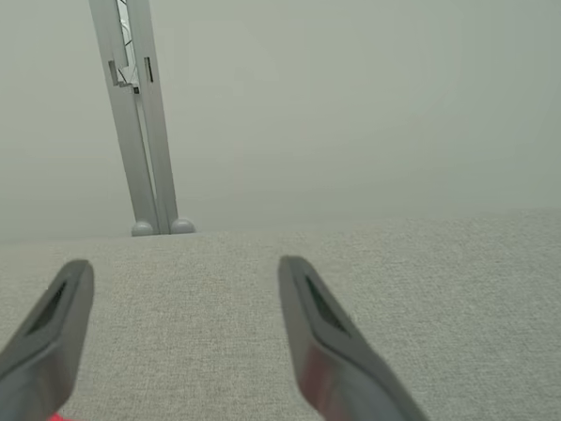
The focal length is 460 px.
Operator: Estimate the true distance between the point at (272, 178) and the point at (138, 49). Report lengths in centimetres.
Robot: 27.4 centimetres
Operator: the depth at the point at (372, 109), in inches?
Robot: 27.7 inches
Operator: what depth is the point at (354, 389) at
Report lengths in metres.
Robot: 0.076 metres
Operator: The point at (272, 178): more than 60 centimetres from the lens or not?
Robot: yes
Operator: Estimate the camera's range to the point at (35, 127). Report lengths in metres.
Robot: 0.666 metres
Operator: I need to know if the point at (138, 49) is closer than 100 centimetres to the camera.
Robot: yes
